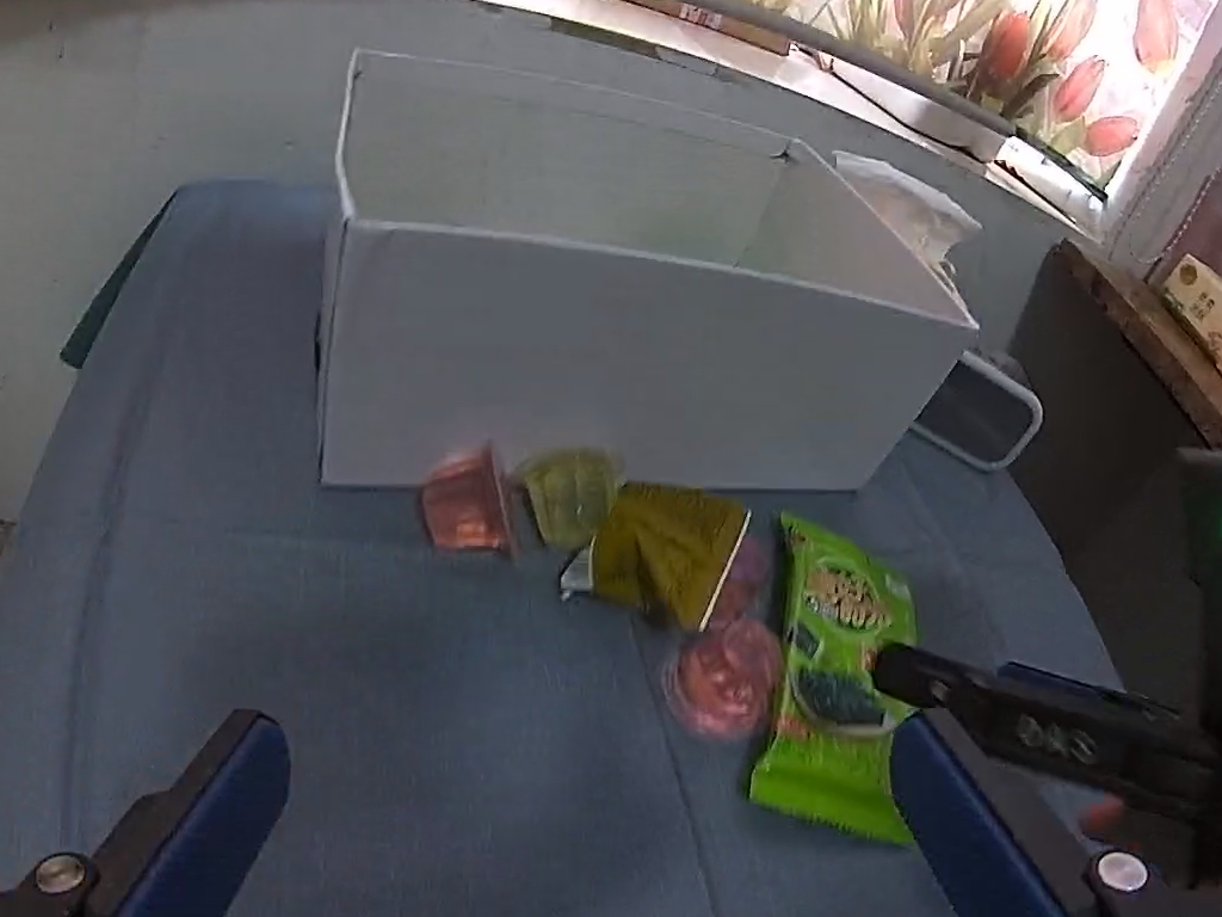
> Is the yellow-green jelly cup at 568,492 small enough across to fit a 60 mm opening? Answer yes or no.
Yes
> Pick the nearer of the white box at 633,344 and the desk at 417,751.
The desk
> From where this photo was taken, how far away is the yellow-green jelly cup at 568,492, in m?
Approx. 0.289 m
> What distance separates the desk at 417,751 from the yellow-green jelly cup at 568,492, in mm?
Approx. 117 mm
